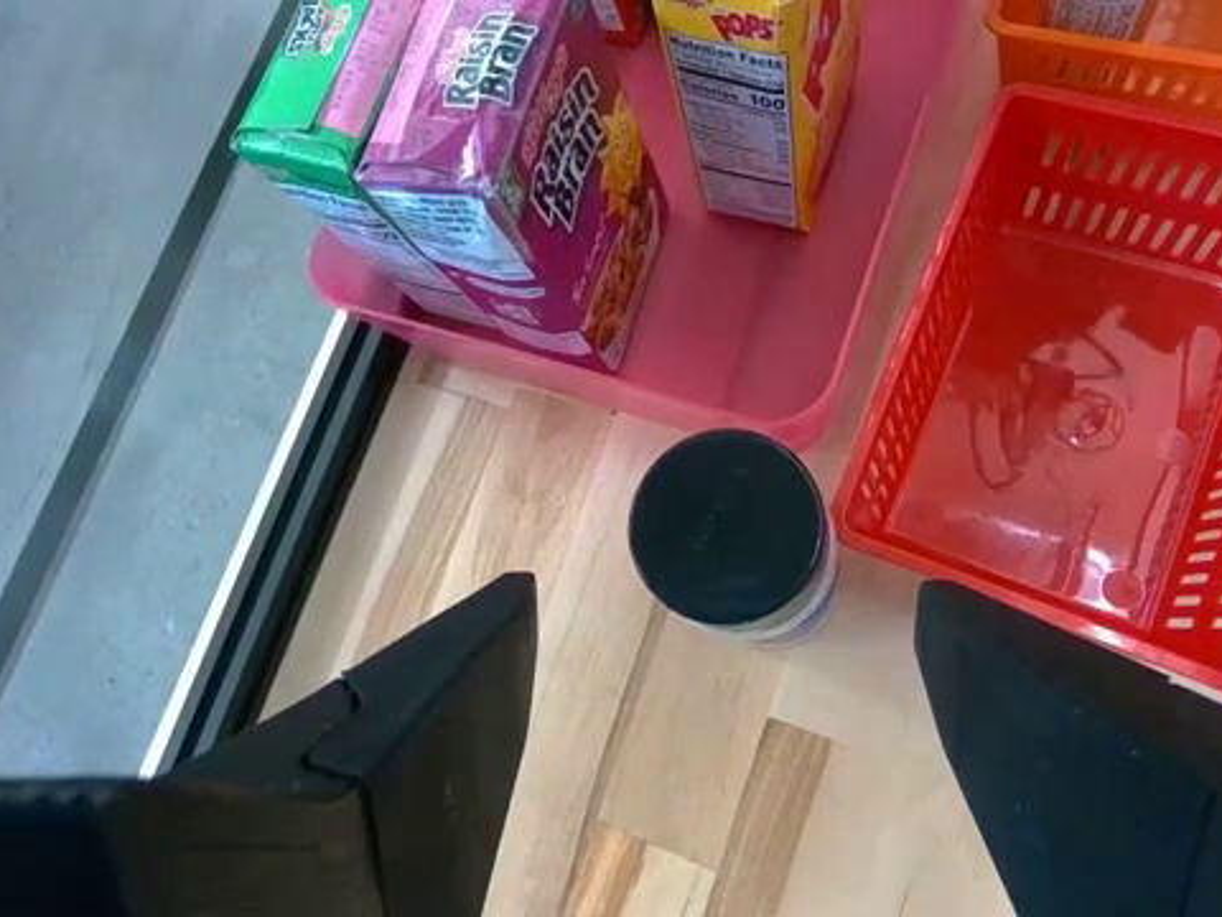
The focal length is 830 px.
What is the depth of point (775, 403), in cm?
30.2
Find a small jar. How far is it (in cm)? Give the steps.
Location: (734, 548)
Edge pixels: (708, 628), (766, 438)
Apparent size = √((766 − 708)² + (628 − 438)²) = 199 px
Real size ≈ 4.4 cm
Distance = focal length × real size ÷ apparent size = 830 × 4.4 ÷ 199 = 18.4 cm
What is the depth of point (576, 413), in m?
0.319
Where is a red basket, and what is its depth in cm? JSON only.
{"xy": [1095, 462], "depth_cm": 27.1}
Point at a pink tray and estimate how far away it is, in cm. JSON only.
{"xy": [757, 294], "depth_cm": 31.4}
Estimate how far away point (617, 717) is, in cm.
28.7
